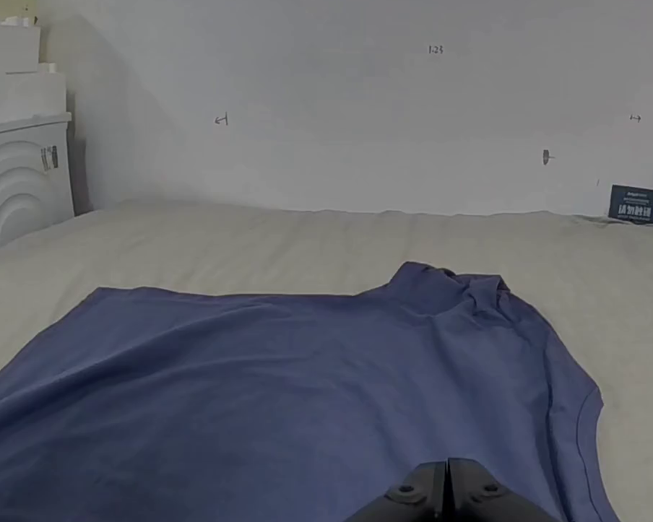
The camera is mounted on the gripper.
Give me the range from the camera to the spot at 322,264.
68 centimeters.

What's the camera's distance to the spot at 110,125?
135 centimeters.

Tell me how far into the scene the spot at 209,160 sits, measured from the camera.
129 centimeters.

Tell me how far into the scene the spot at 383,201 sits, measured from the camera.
118 centimeters.

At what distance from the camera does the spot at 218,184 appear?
130 centimeters.

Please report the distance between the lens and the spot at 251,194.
128 centimeters.

